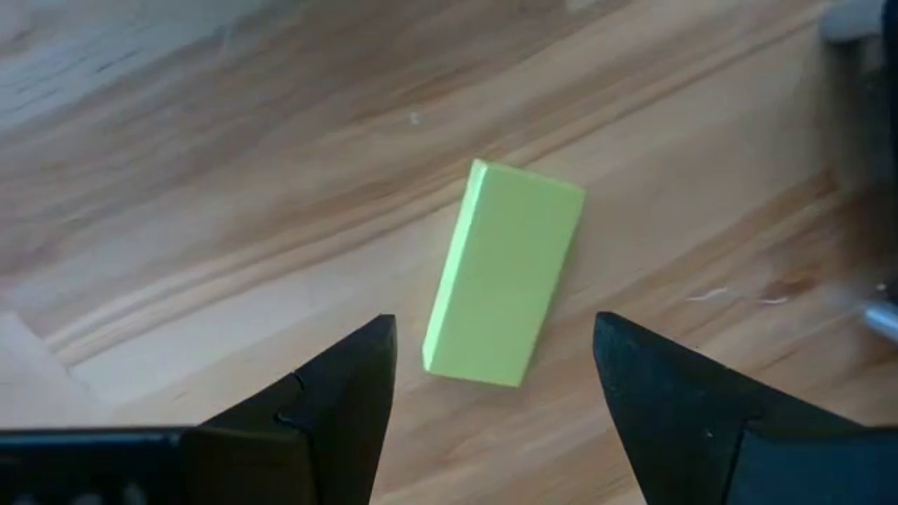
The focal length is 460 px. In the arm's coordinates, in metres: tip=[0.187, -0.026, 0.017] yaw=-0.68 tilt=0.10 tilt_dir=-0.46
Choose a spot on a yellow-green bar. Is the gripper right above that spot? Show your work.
Yellow-green bar: pixel (504, 271)
Where the gripper would land: (484, 286)
Gap right in the picture ≈ 0.006 m
Gap up in the picture ≈ 0.005 m
Picture right, in the arm's axes = (cos(yaw), sin(yaw)) = (cos(-0.68), sin(-0.68)) = (0.778, -0.629)
Picture up, in the arm's axes = (-sin(yaw), cos(yaw)) = (0.629, 0.778)
Move = gap right × picture right + gap up × picture up = 0.006 × (0.778, -0.629) + 0.005 × (0.629, 0.778) = (0.008, 0.000) m
New position = tip + move = (0.187, -0.026) + (0.008, 0.000) = (0.195, -0.026) m
Length of the move = √(0.008² + 0.000²) = 0.008 m
Lined up (within 0.02 m)? 0.008 < 0.02, so yes
